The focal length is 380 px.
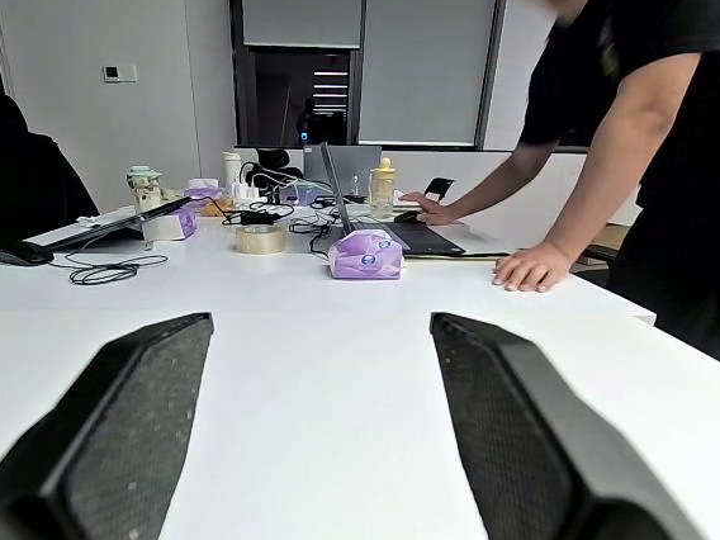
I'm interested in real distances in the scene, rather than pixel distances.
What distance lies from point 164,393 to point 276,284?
1.850 feet

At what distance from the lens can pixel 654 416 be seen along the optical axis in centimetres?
34.1

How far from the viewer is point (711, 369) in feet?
1.404

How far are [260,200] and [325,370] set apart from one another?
1.109m

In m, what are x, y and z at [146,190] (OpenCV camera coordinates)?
(-0.580, -0.214, 1.027)

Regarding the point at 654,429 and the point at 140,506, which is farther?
the point at 654,429

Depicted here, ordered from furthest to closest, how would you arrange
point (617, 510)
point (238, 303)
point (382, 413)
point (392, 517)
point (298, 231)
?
point (298, 231), point (238, 303), point (382, 413), point (392, 517), point (617, 510)

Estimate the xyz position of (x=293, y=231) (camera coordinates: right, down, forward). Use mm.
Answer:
(-178, -102, 1020)

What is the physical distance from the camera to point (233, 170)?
1.631 meters

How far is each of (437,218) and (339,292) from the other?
615mm

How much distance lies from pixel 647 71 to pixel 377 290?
1.710 feet

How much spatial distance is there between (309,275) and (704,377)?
526mm

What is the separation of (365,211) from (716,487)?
1144 millimetres

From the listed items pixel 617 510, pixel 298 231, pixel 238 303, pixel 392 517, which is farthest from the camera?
pixel 298 231

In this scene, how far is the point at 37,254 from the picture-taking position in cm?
66.2

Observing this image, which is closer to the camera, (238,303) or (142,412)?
(142,412)

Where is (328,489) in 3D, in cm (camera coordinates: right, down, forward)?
(-2.0, 14.5, 24.1)

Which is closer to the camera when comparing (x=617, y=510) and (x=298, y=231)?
(x=617, y=510)

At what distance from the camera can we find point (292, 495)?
9.24 inches

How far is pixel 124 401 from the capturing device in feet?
0.195

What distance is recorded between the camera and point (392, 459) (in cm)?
27.1

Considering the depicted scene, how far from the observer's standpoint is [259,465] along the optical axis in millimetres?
256

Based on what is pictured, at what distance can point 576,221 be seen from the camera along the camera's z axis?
68.7cm
